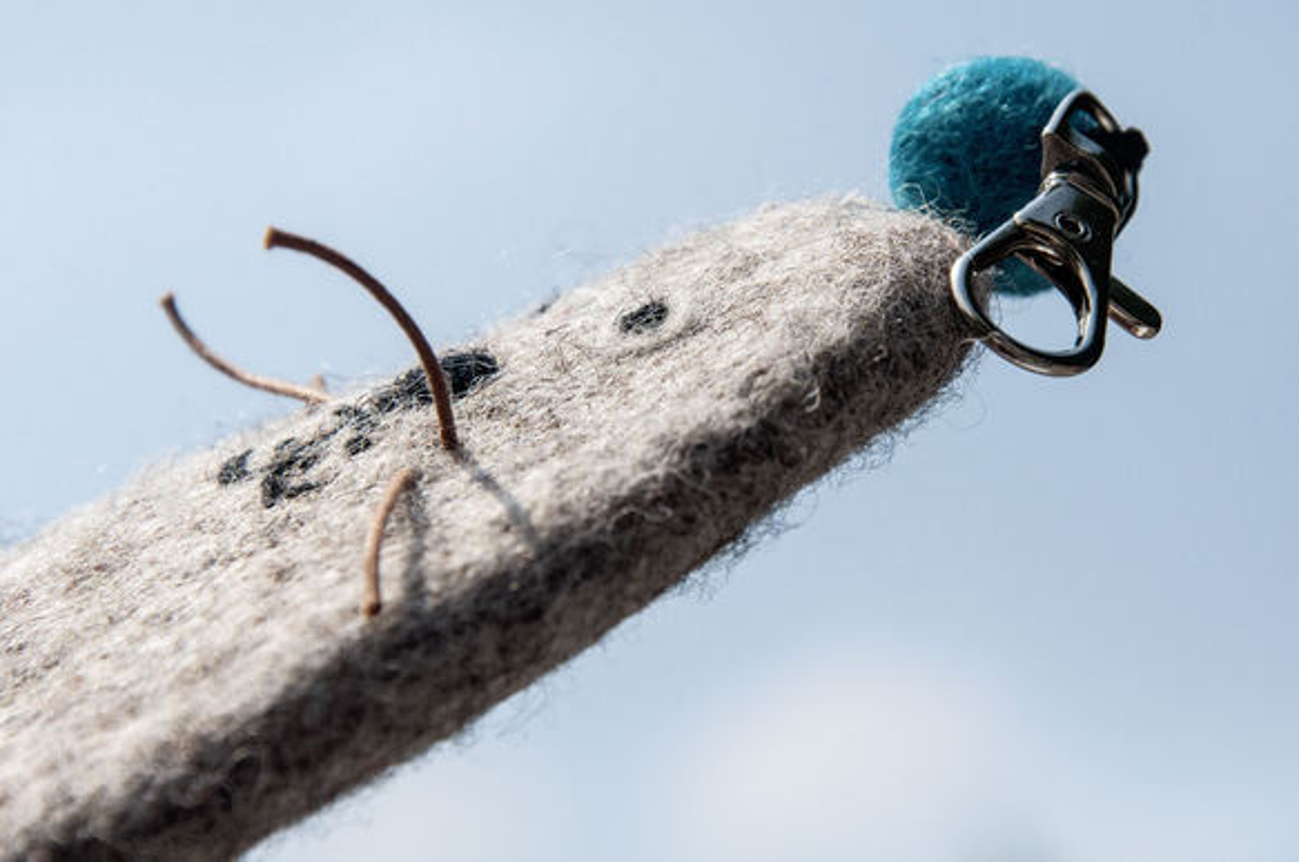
What's the camera's distance to the teal fuzzy ball?
Approximately 0.218 metres.
What's the camera's distance to the metal lobster clasp?
Approximately 0.200 metres.
What's the camera's distance to point (829, 348)?
Approximately 0.183 metres.
What's the camera's distance to point (1010, 188)?
Approximately 0.218 metres.
What's the camera's distance to point (473, 595)?
Approximately 0.170 metres.
What's the camera's distance to point (751, 413)?
Approximately 0.179 metres.
